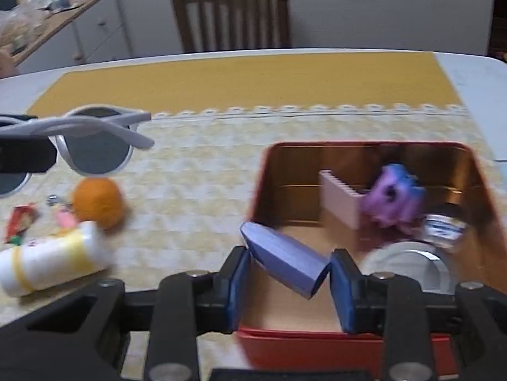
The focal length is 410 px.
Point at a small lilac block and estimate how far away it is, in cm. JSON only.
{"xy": [284, 259], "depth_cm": 13.7}
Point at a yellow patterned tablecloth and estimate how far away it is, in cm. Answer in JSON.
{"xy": [192, 183], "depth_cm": 42.3}
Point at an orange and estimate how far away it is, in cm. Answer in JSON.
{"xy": [99, 202], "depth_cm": 34.8}
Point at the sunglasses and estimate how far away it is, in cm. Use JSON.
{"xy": [93, 144], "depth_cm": 19.3}
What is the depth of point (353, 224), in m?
0.341
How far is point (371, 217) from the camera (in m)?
0.331
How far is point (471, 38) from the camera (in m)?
1.302
